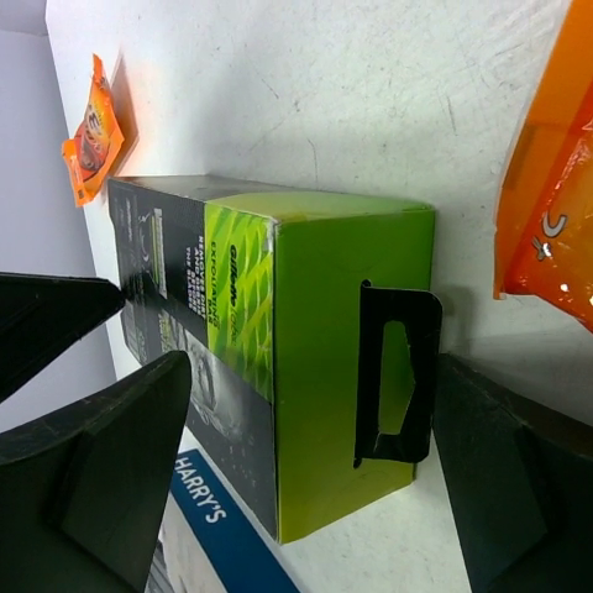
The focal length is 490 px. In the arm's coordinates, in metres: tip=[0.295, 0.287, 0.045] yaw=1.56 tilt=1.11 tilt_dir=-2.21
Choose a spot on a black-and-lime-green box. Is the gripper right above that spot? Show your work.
Black-and-lime-green box: pixel (243, 274)
Where the gripper would land: (299, 356)
Error right in the picture ≈ 0.001 m
Error up in the picture ≈ 0.029 m
Picture right, in the arm's axes = (cos(yaw), sin(yaw)) = (cos(1.56), sin(1.56)) = (0.011, 1.000)
Picture up, in the arm's axes = (-sin(yaw), cos(yaw)) = (-1.000, 0.011)
Move = error right * picture right + error up * picture up = 0.001 * (0.011, 1.000) + 0.029 * (-1.000, 0.011) = (-0.029, 0.001) m
Target = tip + move = (0.295, 0.287) + (-0.029, 0.001) = (0.266, 0.288) m
Length of the move = sqrt((-0.029)^2 + 0.001^2) = 0.029 m
Lined up (within 0.02 m)? 0.029 >= 0.02, so no
